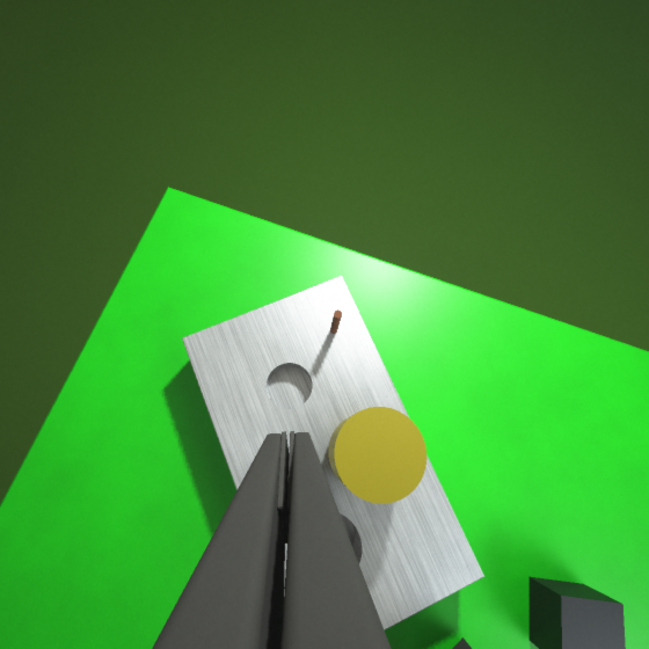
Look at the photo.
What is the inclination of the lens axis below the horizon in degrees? 74
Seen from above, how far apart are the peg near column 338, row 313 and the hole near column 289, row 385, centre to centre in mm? 41
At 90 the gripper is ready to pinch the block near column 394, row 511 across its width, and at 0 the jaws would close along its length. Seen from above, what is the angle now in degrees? 69
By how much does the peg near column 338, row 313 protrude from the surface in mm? 33
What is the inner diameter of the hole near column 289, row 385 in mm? 26
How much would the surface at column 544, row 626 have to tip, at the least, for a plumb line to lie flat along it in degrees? 0
